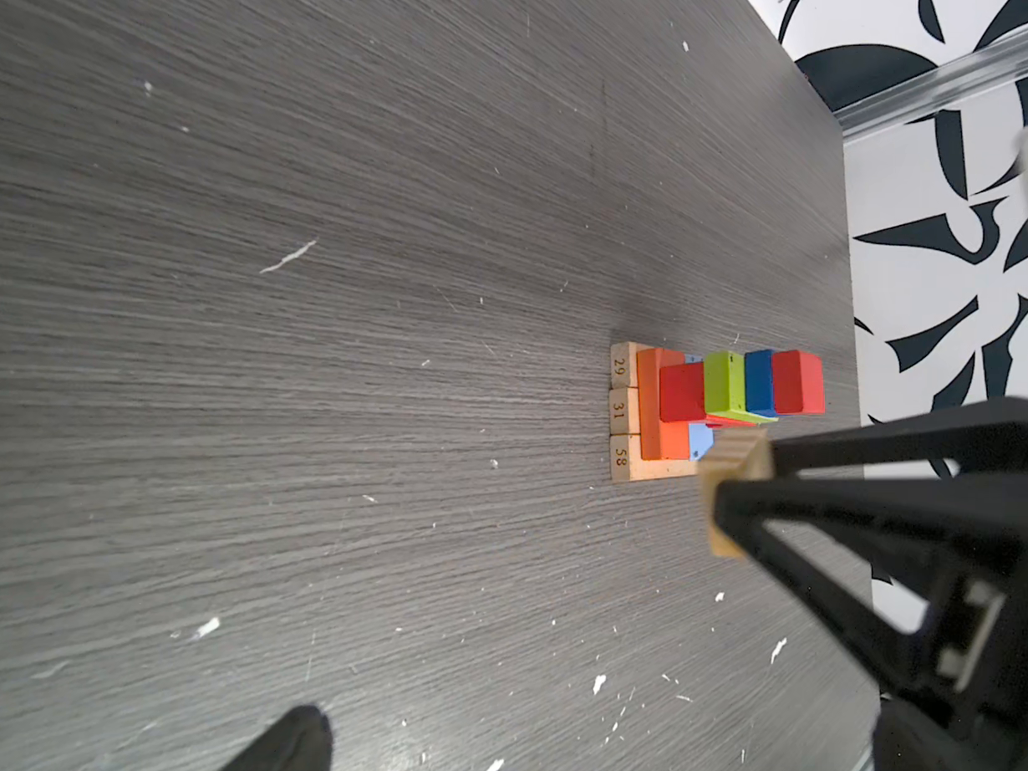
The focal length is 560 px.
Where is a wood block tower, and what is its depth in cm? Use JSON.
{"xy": [719, 392], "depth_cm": 28.5}
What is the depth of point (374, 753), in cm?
20.6
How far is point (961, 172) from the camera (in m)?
0.697
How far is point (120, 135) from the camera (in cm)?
16.3
